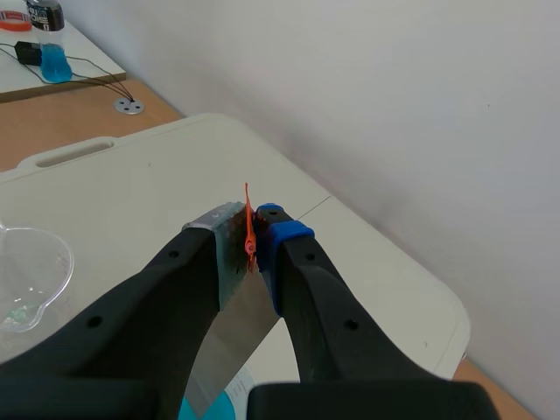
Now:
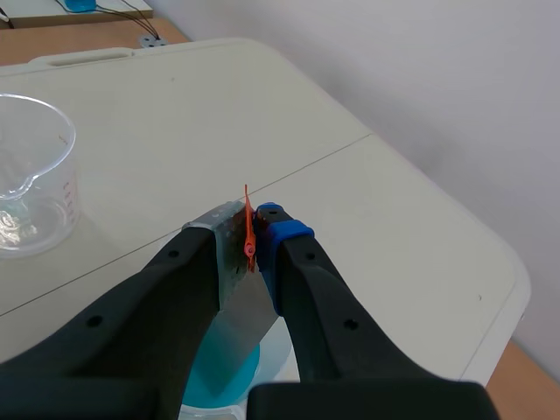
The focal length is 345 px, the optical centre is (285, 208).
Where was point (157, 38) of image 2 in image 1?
[132, 101]
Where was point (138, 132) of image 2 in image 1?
[122, 223]
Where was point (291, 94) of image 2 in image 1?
[256, 165]
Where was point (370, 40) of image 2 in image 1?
[324, 106]
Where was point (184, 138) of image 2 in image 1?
[162, 224]
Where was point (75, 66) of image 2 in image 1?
[61, 165]
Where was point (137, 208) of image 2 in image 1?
hidden
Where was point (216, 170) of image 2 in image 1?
hidden
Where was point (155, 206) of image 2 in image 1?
hidden
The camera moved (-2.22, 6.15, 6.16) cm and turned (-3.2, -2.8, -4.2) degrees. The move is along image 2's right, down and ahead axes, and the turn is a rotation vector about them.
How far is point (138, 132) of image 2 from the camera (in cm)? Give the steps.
In image 1: (122, 223)
Lens distortion: small
Corrected for the turn = (122, 223) rotated by (3.2, 2.8, 4.2) degrees = (142, 193)
Parallax in y = 193 − 132 = 61 px
Pixels from centre = 193 − 208 = -15 px
Depth = (focal length × move down − pixels from centre × move ahead) ÷ parallax = (345 × 6.15 − (-15) × 6.16) ÷ 61 = (2121.75 − (-92.4)) ÷ 61 = 2214.15 ÷ 61 = 36.3 cm
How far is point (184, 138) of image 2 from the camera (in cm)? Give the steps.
In image 1: (162, 224)
Lens distortion: small
Corrected for the turn = (162, 224) rotated by (3.2, 2.8, 4.2) degrees = (181, 196)
Parallax in y = 196 − 138 = 58 px
Pixels from centre = 196 − 208 = -12 px
Depth = (focal length × move down − pixels from centre × move ahead) ÷ parallax = (345 × 6.15 − (-12) × 6.16) ÷ 58 = (2121.75 − (-73.92)) ÷ 58 = 2195.67 ÷ 58 = 37.9 cm
